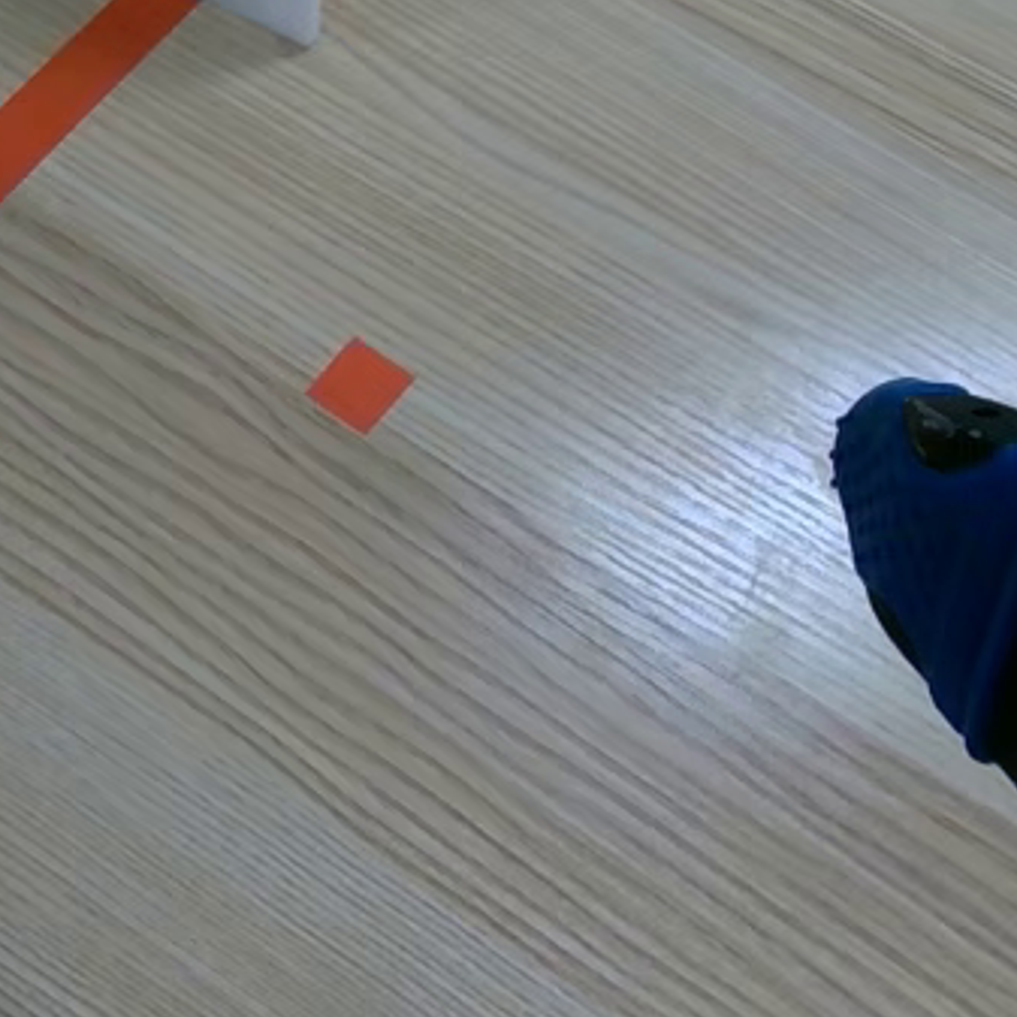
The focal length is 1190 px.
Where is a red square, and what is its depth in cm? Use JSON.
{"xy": [363, 381], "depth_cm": 29.9}
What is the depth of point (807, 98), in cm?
35.1
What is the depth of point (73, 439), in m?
0.28
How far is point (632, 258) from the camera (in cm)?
32.2
